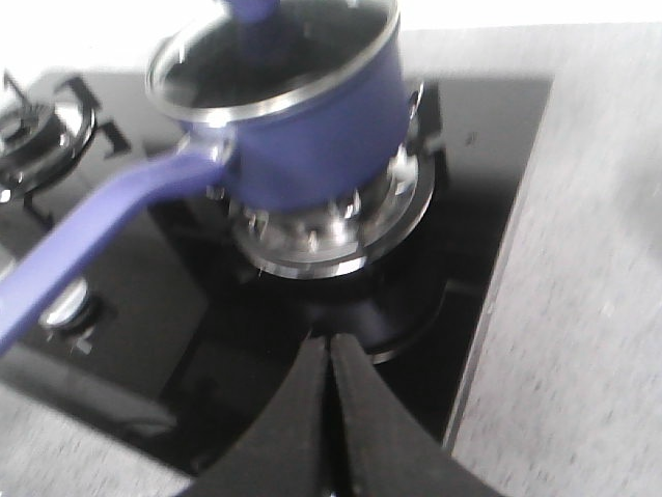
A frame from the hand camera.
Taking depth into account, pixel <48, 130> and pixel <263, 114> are forty-six centimetres apart.
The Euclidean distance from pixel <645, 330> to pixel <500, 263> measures nine centimetres.
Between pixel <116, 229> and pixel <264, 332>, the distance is fifteen centimetres.
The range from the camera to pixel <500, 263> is thirty-five centimetres.
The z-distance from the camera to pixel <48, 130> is sixty-one centimetres.
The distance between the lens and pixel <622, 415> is twenty-seven centimetres.
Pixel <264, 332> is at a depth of thirty-six centimetres.
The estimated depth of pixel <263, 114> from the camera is twenty-eight centimetres.
